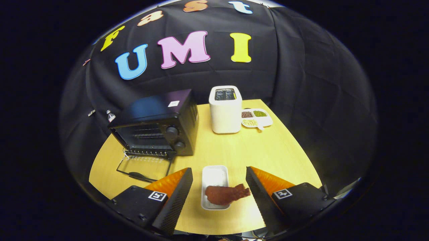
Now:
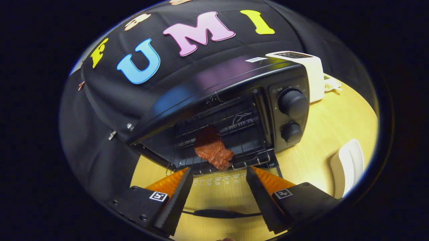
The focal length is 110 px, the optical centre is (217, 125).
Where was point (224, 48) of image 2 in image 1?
[196, 69]
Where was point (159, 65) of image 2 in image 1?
[144, 70]
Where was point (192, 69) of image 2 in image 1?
[165, 81]
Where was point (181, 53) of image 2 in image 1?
[162, 66]
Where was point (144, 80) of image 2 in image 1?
[130, 78]
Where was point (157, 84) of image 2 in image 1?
[137, 84]
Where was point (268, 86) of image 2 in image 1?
[158, 122]
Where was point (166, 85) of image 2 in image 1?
[143, 87]
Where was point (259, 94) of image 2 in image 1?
[156, 124]
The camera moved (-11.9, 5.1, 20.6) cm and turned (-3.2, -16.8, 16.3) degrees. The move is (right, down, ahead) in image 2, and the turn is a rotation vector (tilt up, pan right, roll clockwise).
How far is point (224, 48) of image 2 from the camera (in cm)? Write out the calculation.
Same point in image 1: (196, 69)
Lens distortion: too large to triangulate
Estimated depth ≈ 46.0 cm
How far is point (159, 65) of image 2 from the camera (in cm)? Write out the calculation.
Same point in image 1: (144, 70)
Lens distortion: too large to triangulate
Estimated depth ≈ 48.2 cm
